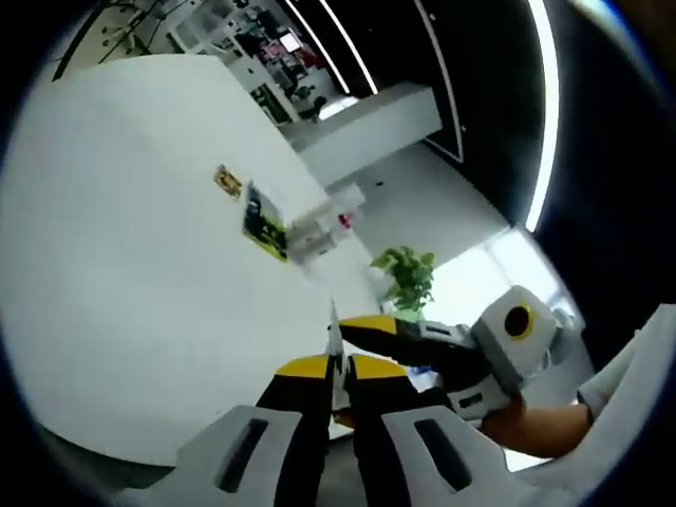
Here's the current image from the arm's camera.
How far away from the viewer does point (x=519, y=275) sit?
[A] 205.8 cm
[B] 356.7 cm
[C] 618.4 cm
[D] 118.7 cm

A

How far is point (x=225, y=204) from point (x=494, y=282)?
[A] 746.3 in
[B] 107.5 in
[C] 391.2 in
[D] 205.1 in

B

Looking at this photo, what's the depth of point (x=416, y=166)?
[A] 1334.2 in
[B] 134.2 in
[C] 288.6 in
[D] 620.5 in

B

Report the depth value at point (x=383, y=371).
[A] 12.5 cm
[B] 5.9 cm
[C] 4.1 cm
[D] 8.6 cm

D

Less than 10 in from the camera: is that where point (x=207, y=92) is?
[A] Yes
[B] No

B

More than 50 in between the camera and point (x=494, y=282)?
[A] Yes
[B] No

A

